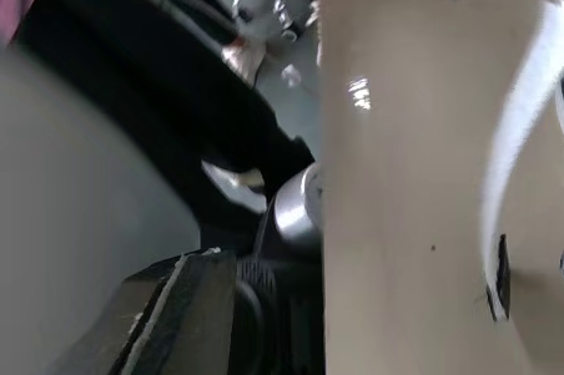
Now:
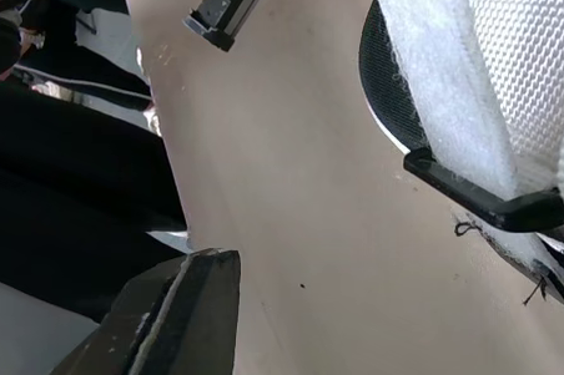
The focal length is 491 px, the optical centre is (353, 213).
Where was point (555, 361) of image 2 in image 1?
out of view
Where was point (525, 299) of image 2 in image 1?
out of view
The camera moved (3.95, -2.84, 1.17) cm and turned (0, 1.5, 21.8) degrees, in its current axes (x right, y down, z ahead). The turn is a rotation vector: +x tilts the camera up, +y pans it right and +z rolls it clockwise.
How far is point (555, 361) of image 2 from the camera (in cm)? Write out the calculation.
Same point in image 1: out of view, so can't triangulate
Depth ≈ 11.1 cm
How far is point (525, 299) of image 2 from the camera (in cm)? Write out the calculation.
Same point in image 1: out of view, so can't triangulate
Depth ≈ 11.9 cm
